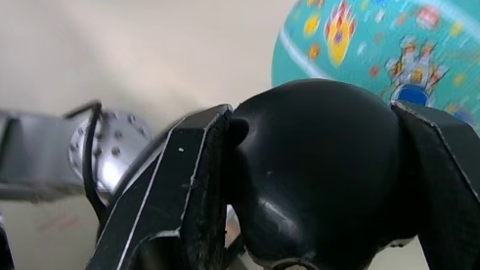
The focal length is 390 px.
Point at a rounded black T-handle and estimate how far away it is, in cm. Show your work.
Position in the image: (314, 165)
Edges: (226, 180), (397, 182)
Apparent span = sqrt((397 - 226)^2 + (182 - 180)^2) = 171 px
Actual span: about 3.6 cm
Depth = focal length * actual span / apparent span = 390 * 3.6 / 171 = 8.2 cm
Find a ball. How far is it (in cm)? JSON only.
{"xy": [405, 25], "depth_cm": 22.3}
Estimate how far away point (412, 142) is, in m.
0.08
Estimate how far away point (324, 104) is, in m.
0.09
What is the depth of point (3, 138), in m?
0.27
